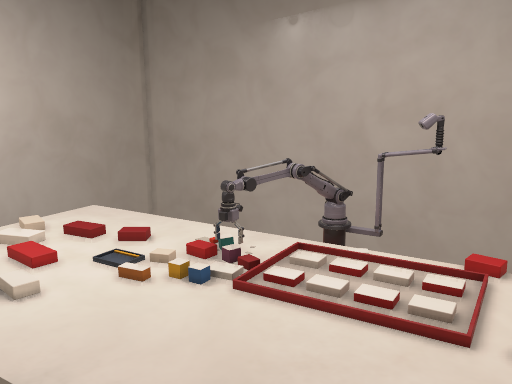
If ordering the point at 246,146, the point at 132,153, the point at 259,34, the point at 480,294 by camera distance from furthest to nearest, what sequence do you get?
the point at 132,153 → the point at 246,146 → the point at 259,34 → the point at 480,294

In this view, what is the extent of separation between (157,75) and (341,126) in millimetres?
1949

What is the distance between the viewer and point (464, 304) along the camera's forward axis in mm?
1459

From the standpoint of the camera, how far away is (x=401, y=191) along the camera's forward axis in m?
3.29

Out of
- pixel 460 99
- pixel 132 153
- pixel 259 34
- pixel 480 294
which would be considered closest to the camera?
pixel 480 294

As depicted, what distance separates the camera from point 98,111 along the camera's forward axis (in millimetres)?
3997

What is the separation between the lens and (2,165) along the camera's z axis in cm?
331.6

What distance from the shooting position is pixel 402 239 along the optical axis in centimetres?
335.1

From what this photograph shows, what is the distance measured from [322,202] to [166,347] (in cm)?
256.5

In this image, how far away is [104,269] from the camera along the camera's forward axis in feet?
5.96

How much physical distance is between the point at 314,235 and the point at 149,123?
2.04m

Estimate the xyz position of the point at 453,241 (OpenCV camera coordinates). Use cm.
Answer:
(139.7, 35.0, 316.1)

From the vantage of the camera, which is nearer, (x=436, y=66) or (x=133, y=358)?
(x=133, y=358)

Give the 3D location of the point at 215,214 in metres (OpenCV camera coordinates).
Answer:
(-0.386, 0.214, 4.258)

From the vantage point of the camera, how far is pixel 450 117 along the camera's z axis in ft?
9.95

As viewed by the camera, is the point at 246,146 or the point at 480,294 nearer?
the point at 480,294

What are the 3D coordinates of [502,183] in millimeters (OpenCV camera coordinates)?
(1620, -56, 2937)

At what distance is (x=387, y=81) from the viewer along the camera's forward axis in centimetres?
321.2

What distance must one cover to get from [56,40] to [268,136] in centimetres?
187.5

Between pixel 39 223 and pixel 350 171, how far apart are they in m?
2.21

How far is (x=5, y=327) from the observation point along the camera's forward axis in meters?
1.35

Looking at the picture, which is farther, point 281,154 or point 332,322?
point 281,154

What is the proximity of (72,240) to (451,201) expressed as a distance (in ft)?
8.06
